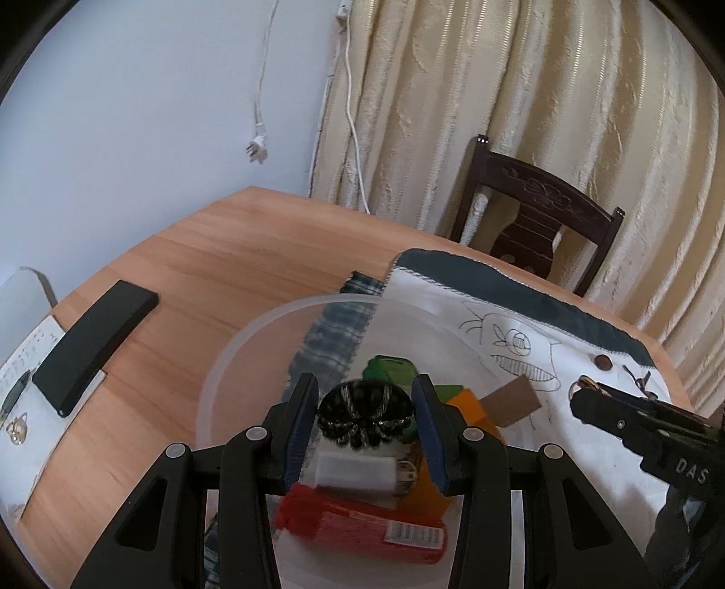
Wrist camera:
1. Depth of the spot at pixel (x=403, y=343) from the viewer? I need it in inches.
The camera is 9.8 in from the spot at pixel (x=403, y=343).
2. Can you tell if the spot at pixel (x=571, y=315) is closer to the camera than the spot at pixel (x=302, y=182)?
Yes.
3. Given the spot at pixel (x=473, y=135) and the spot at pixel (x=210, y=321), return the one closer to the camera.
The spot at pixel (x=210, y=321).
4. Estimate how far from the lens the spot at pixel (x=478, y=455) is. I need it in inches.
About 2.6 in from the camera.
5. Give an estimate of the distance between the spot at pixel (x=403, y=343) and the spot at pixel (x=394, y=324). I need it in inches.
approx 0.9 in
